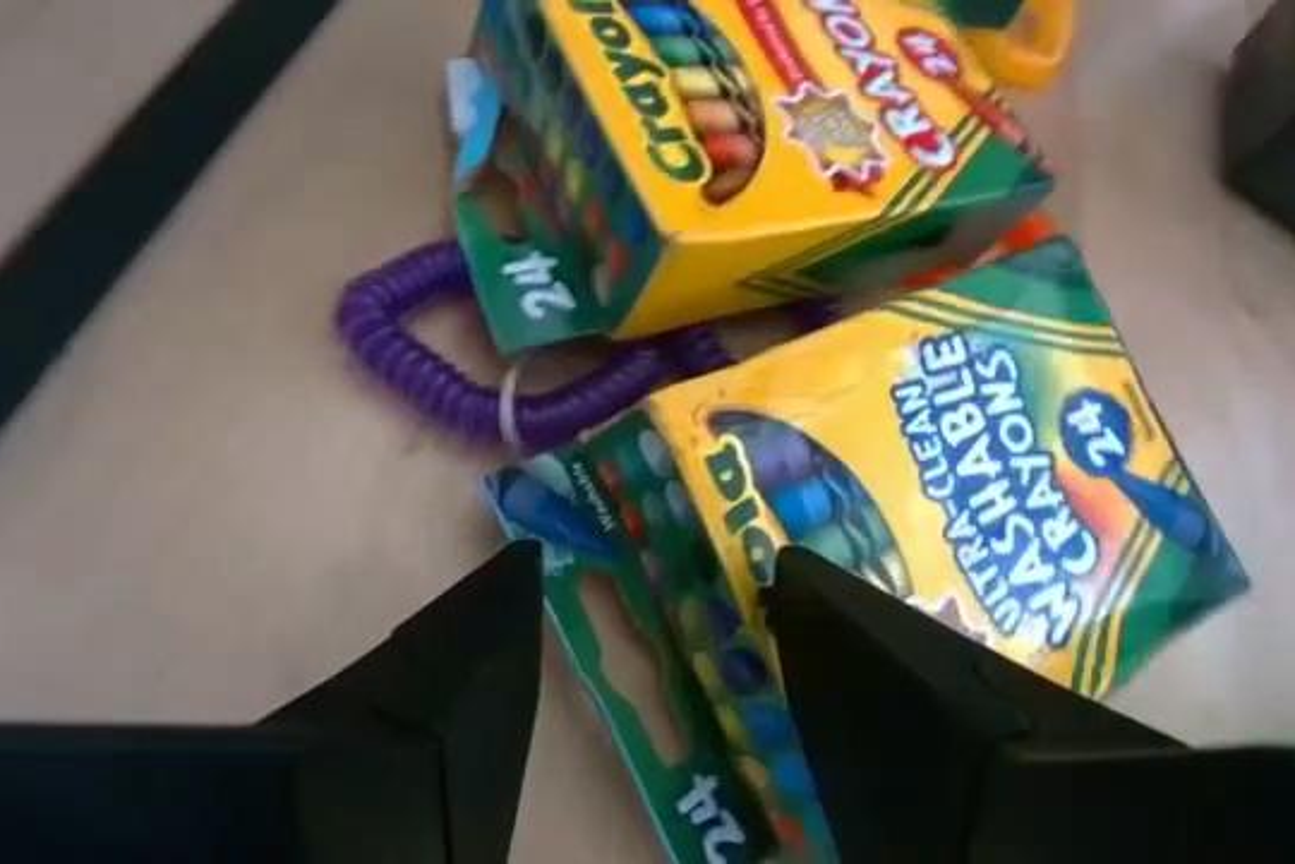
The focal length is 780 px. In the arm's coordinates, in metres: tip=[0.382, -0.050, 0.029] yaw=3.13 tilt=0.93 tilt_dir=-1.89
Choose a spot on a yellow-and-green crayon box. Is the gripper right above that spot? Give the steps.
Yellow-and-green crayon box: pixel (756, 152)
Going straight down, the gripper lands at: (606, 608)
Gap right in the picture: about 0.013 m
Gap up in the picture: about 0.070 m
Picture right, in the arm's axes = (cos(yaw), sin(yaw)) = (cos(3.13), sin(3.13)) = (-1.000, 0.012)
Picture up, in the arm's axes = (-sin(yaw), cos(yaw)) = (-0.012, -1.000)
Move = gap right * picture right + gap up * picture up = 0.013 * (-1.000, 0.012) + 0.070 * (-0.012, -1.000) = (-0.014, -0.070) m
Goal = tip + move = (0.382, -0.050) + (-0.014, -0.070) = (0.368, -0.120) m
Length of the move = sqrt((-0.014)^2 + (-0.070)^2) = 0.071 m
Lined up (within 0.02 m)? 0.071 >= 0.02, so no
